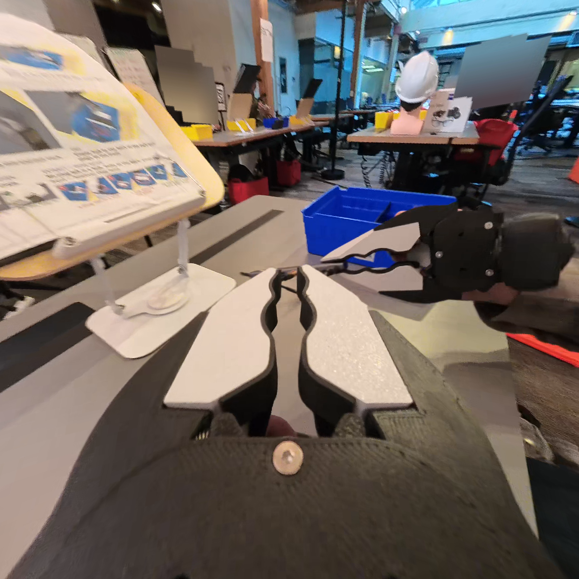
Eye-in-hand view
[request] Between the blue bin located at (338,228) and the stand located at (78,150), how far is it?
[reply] From the stand located at (78,150) to the blue bin located at (338,228) it is 16.4 inches.
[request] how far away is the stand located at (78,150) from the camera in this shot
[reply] Relative to the camera, the stand located at (78,150) sits at a depth of 12.5 inches.
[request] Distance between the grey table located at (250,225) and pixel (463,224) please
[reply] Measured in 3D, the distance from the grey table located at (250,225) to pixel (463,224) is 23.3 inches.
